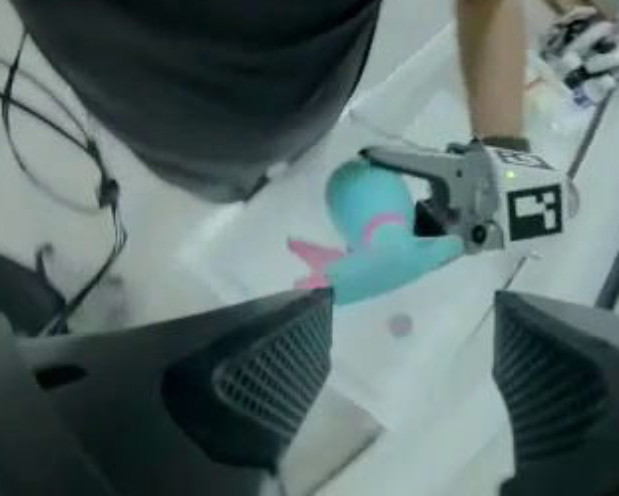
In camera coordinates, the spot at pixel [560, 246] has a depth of 108.9cm.
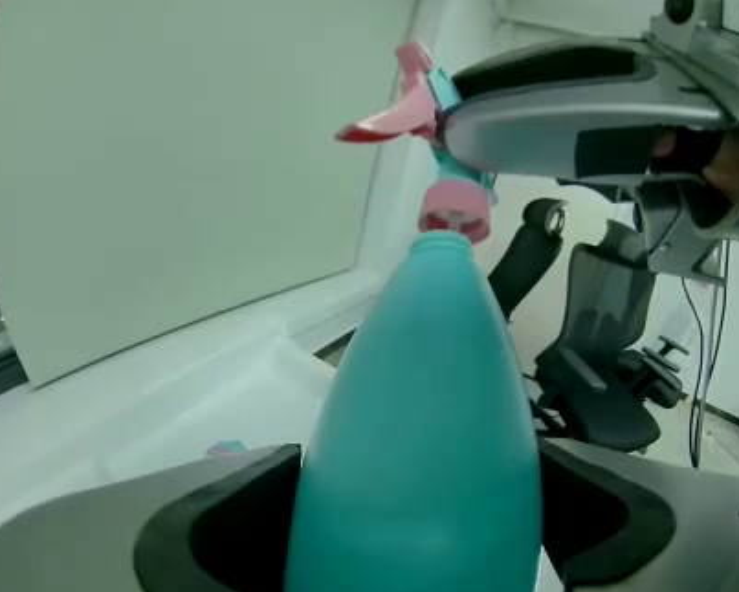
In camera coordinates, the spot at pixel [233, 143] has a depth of 93.6cm.
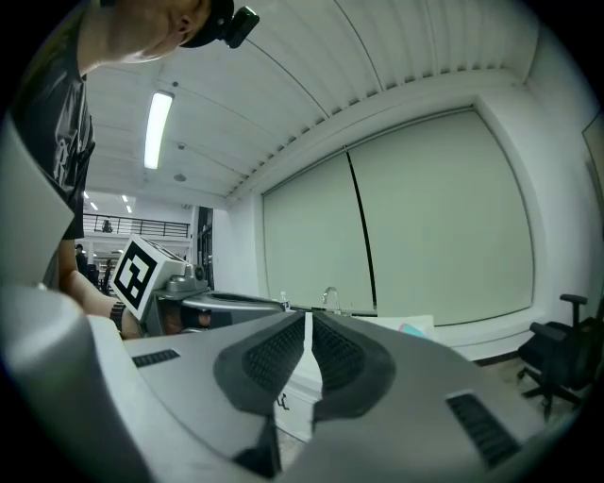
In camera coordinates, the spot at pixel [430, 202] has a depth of 110.5cm.
